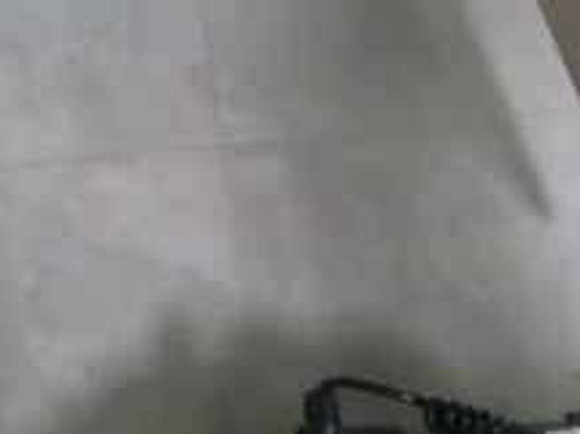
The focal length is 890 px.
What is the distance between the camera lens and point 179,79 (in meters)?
0.88

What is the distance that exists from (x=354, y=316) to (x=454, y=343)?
0.357ft

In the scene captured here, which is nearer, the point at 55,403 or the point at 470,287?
the point at 55,403

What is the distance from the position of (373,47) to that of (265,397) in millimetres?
386

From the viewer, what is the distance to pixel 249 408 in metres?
0.85

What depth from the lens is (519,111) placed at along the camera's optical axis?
971 millimetres

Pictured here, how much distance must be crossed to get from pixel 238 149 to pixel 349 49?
16.5 cm

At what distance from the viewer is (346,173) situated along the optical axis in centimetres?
91.0

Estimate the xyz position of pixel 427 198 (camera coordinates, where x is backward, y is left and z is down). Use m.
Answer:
(-0.927, -0.141, -0.021)

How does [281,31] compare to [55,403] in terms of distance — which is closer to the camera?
[55,403]

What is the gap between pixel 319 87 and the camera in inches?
36.16

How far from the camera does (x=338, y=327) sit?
2.893 feet

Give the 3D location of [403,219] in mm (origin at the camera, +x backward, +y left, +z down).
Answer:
(-916, -115, 2)

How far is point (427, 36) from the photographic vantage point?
957 mm

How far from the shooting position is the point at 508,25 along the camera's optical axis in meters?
0.98

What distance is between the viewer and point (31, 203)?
82.5cm

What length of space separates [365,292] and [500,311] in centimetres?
14.6

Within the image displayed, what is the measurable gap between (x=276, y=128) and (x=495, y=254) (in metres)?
0.27

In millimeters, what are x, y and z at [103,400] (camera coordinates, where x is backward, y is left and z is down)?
(-816, 179, 175)

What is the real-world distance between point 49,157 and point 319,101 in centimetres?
28.5
